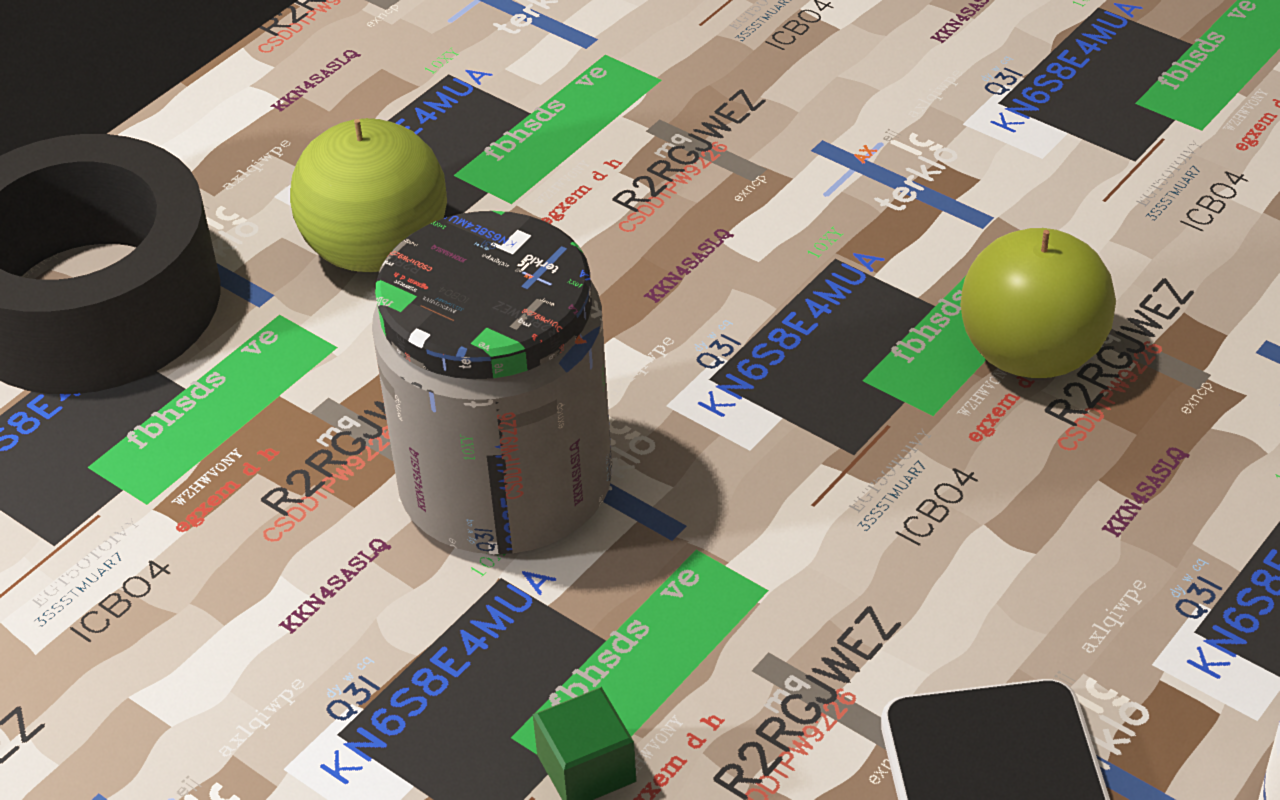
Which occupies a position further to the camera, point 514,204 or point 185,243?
point 514,204

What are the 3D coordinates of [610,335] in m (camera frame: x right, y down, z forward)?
(-0.013, -0.028, 0.989)

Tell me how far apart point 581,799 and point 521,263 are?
0.197 meters

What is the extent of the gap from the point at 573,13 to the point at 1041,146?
246 millimetres

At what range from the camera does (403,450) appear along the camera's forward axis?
0.880 metres

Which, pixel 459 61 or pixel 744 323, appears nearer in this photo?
pixel 744 323

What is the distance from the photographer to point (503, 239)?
2.843 feet

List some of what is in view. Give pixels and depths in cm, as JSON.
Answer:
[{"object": "jar", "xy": [494, 381], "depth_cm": 83.6}]

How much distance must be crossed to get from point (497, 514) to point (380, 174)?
0.588 ft

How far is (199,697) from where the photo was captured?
33.92 inches

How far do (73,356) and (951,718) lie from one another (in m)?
0.393

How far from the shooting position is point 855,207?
1.042m

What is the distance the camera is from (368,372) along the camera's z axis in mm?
979

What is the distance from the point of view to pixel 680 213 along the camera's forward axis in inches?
41.07

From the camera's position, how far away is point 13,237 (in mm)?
1015

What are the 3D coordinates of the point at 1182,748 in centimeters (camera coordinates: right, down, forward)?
(19.4, 12.5, 83.0)

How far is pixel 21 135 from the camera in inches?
96.59

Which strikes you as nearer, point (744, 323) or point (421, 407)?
point (421, 407)
